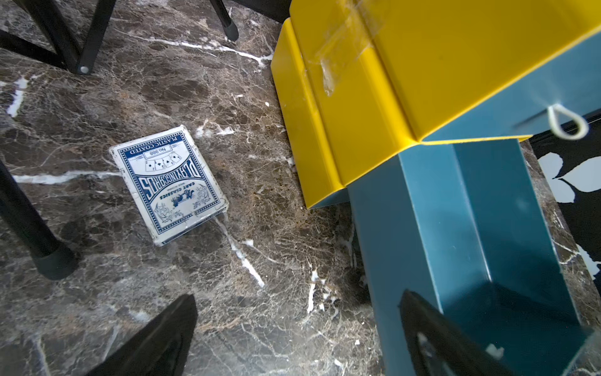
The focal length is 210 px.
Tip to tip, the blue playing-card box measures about 3.6 inches.
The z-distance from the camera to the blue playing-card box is 7.5 inches.
